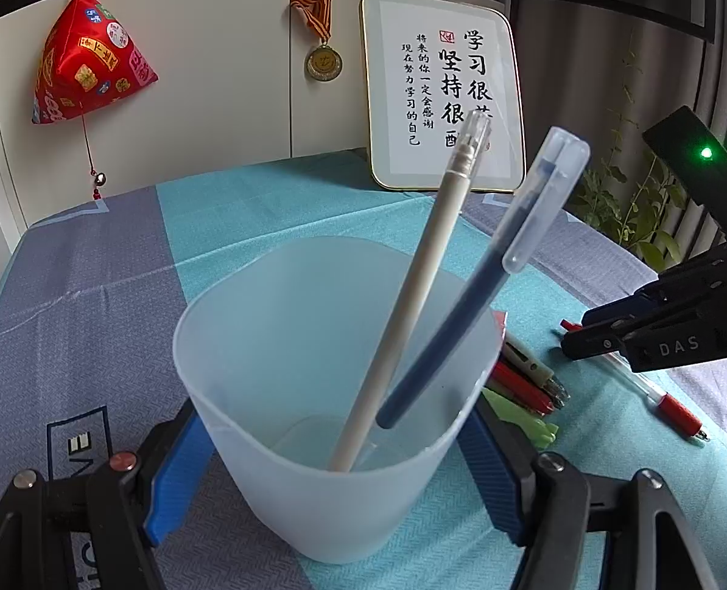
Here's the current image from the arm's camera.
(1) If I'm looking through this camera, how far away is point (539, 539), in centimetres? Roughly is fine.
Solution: 5 centimetres.
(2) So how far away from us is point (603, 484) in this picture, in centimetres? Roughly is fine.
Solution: 7 centimetres.
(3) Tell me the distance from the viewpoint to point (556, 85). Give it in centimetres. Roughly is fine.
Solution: 70 centimetres.
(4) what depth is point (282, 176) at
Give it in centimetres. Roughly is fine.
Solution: 40 centimetres.
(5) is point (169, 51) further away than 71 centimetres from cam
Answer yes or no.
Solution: No.
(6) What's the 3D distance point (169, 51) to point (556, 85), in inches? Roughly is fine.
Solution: 32 inches.
